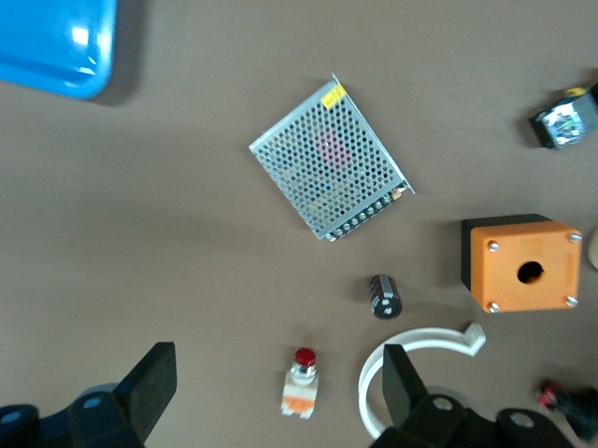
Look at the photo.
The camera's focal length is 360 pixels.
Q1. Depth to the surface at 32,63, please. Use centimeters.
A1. 35.9 centimeters.

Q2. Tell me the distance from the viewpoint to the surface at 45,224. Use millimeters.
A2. 412 millimeters.

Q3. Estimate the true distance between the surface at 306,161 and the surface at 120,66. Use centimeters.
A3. 21.4 centimeters.

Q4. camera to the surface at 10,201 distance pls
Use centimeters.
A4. 40.9 centimeters.

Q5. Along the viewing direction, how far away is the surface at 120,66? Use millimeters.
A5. 358 millimeters.

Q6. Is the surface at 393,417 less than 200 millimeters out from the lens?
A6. Yes.

